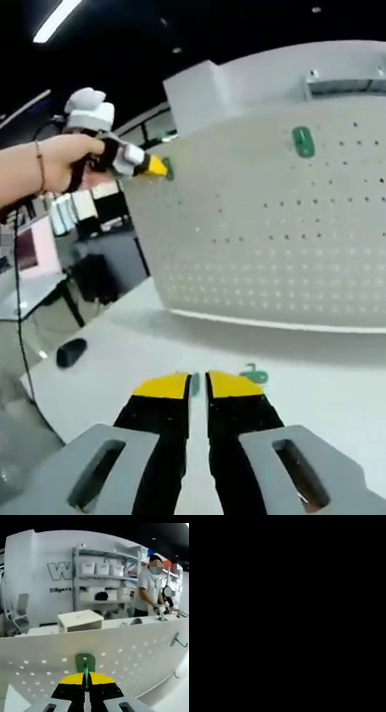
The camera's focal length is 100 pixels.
camera-to-point at (66, 675) distance ... 12.9 centimeters
less depth (the point at (28, 598) vs the point at (34, 644)) ... the point at (34, 644)
the green hook seen at (85, 663) range from camera ... 11.4 centimeters
d_depth(the point at (22, 609), the point at (36, 686)) ... 146.5 centimeters
